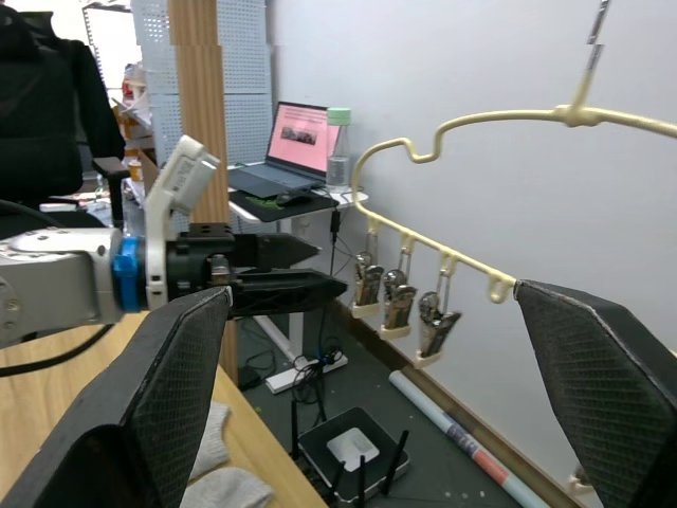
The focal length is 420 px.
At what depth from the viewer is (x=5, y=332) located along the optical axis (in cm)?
21.6

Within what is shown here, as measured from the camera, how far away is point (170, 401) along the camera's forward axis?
0.069 metres

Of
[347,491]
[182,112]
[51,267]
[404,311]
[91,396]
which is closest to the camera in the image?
[91,396]

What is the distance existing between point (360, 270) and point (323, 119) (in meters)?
1.139

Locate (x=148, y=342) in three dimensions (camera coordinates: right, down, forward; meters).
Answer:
(-0.033, 0.016, 0.071)

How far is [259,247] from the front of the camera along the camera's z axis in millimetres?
281

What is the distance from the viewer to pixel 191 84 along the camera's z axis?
45.5cm

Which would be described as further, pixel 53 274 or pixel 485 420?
pixel 485 420

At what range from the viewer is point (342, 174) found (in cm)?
127.7

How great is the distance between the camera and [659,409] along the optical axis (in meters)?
0.060

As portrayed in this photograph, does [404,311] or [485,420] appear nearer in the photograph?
[404,311]

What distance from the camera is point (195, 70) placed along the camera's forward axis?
17.76 inches

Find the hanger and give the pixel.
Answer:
(419,237)

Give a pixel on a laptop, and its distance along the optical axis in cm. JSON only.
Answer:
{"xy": [300, 139], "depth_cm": 140.5}

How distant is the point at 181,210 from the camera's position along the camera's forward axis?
0.259 m

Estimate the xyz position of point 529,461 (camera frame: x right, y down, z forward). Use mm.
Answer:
(483, 533, 1043)

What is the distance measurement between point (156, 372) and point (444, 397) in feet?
4.177

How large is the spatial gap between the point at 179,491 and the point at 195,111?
0.463m

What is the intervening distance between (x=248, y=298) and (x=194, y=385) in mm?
193
